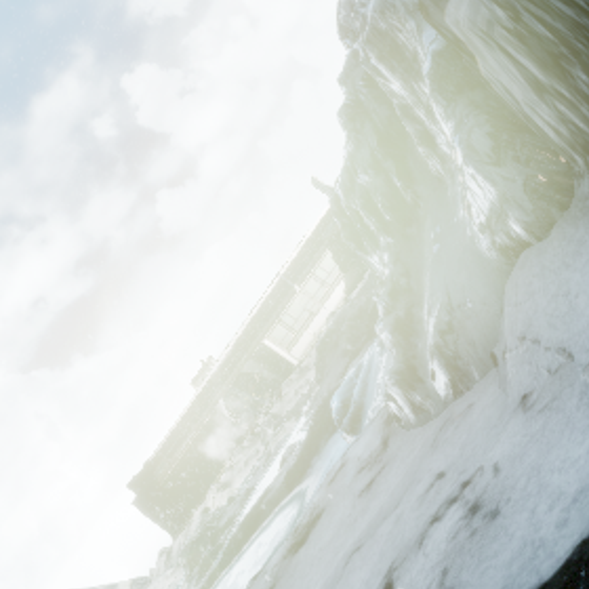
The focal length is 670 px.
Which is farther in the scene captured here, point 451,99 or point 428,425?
point 428,425

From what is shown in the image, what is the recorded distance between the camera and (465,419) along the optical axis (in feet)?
27.0

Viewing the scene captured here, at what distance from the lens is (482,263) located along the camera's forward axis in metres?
8.47

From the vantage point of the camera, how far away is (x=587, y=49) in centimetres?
599

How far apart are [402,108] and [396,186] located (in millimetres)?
1247

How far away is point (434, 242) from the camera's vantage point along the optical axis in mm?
9678

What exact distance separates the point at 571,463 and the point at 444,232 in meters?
4.82

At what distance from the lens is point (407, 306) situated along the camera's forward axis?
10218 mm

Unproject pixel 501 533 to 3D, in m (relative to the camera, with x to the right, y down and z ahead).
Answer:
(1.50, 1.77, 5.15)

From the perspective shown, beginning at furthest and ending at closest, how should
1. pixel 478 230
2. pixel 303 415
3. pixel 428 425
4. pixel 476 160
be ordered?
pixel 303 415 → pixel 428 425 → pixel 478 230 → pixel 476 160

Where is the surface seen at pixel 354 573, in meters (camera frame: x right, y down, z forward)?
(0.67, 3.30, 8.01)

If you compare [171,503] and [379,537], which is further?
[171,503]

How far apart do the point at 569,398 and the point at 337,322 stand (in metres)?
22.2

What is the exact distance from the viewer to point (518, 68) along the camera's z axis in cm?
665

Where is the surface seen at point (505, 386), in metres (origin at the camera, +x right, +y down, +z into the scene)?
(2.22, 0.99, 7.55)

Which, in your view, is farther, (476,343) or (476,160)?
(476,343)

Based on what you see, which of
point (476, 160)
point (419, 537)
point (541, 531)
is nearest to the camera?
point (541, 531)

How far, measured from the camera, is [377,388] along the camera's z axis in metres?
13.9

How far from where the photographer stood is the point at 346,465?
475 inches

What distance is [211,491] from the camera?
3884 centimetres

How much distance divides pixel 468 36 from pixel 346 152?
200 inches

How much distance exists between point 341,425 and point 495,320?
6512mm

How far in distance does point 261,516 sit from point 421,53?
48.9 ft
